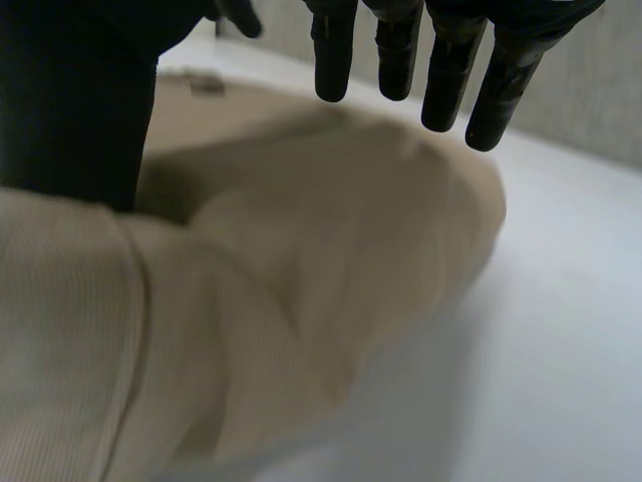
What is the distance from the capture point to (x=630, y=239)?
14.44 inches

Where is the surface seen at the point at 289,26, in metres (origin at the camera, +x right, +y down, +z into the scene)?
(-0.051, -0.387, 0.720)

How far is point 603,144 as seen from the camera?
1.576ft

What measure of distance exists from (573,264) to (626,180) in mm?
203

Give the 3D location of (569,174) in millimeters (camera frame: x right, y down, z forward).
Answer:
(291, -73, 453)

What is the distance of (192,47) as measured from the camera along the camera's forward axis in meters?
0.759

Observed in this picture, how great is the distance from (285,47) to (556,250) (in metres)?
0.604

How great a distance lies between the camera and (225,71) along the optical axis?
67.3cm

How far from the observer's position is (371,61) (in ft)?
2.102

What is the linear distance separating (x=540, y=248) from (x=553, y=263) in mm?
19

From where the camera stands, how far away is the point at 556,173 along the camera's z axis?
1.483 ft

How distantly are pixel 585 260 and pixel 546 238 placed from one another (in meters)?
0.036

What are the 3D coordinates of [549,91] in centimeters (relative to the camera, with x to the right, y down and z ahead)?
(29.5, -18.6, 49.9)

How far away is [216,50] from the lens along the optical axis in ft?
2.470

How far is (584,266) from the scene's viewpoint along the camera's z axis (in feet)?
1.094

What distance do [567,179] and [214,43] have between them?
0.679m

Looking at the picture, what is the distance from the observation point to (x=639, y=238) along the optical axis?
369 mm

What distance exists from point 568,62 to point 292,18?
0.459 meters
